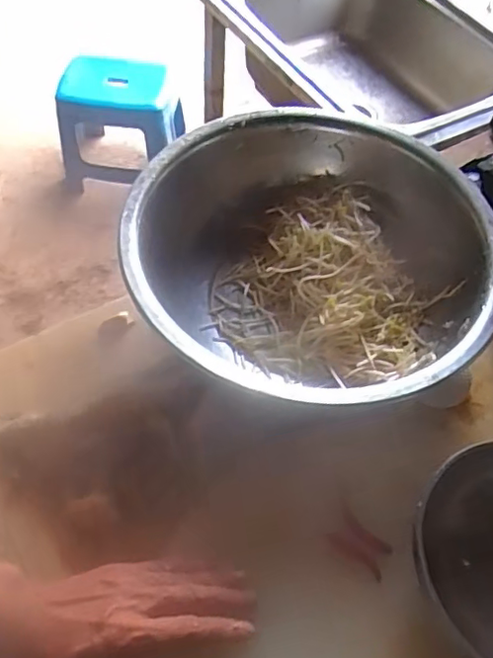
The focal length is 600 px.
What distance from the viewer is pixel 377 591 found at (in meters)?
0.449

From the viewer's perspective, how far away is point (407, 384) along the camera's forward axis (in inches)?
19.28

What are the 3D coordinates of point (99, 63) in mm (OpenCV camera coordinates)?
(-407, -735, 1673)

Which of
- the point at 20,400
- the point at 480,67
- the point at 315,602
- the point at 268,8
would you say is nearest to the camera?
the point at 315,602

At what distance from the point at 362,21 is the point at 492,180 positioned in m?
0.955

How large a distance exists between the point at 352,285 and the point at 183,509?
281 millimetres

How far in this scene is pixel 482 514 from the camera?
0.427 metres

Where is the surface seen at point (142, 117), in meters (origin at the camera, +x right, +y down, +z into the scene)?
(-0.287, -0.588, 1.673)

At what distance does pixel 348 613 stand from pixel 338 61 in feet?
4.465

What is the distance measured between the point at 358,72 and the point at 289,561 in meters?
1.304

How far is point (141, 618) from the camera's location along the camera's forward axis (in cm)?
39.6

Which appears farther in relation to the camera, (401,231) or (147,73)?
(147,73)

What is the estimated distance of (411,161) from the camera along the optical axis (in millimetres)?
672

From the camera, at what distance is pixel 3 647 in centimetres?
38.1

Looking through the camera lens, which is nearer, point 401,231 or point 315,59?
point 401,231

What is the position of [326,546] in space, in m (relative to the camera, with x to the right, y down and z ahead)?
(0.062, 0.169, 0.464)

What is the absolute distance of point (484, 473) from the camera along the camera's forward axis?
444 millimetres

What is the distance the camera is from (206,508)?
489 millimetres

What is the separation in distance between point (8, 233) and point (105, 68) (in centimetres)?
55.5

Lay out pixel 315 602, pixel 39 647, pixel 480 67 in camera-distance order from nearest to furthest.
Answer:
1. pixel 39 647
2. pixel 315 602
3. pixel 480 67

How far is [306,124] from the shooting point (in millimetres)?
679

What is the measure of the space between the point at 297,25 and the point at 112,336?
115.1 cm
